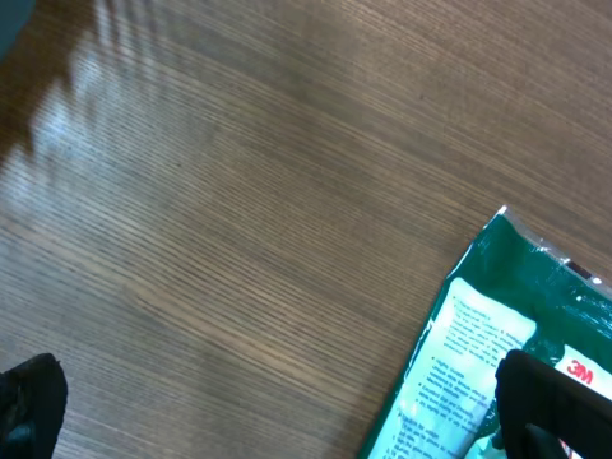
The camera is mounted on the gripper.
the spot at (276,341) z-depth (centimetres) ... 21.3
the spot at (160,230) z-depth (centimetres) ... 20.4
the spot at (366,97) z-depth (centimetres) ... 23.2
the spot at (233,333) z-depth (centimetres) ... 20.9
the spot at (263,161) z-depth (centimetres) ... 21.7
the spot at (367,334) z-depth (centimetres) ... 22.3
